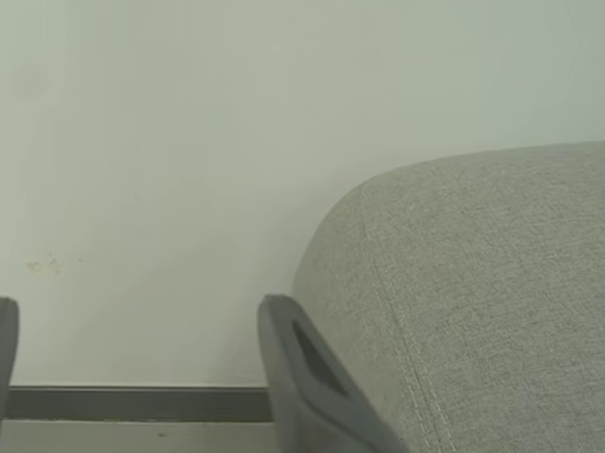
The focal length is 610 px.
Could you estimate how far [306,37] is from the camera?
1.525 ft

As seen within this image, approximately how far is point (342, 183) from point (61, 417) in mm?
403

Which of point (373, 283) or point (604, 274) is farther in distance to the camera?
point (373, 283)

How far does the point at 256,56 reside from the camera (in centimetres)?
46.9

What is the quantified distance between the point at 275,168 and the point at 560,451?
0.337 metres

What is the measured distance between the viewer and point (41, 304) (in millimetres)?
563

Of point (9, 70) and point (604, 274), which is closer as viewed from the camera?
point (604, 274)

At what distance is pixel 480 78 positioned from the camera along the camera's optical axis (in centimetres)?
48.9

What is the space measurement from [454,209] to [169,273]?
0.283 meters

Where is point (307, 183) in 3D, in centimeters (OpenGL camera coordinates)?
(0.3, 3.6, -52.1)

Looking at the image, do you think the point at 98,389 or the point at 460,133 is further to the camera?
the point at 98,389

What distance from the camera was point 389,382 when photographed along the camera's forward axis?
27.8 cm

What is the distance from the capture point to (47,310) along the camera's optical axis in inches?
22.36

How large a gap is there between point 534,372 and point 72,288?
43.5cm

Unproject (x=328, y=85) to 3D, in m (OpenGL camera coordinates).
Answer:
(0.018, 0.105, -0.483)

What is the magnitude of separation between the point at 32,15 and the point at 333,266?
0.290 metres

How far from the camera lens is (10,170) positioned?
1.622 feet

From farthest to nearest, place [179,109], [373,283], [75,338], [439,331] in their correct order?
[75,338]
[179,109]
[373,283]
[439,331]

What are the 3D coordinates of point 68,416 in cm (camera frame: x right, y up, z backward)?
(-25.8, -21.3, -63.1)

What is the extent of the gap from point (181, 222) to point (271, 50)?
0.161 metres

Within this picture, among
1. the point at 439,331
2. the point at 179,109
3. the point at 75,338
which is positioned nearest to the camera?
the point at 439,331

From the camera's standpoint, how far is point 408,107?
0.495 m

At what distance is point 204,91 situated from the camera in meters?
0.477
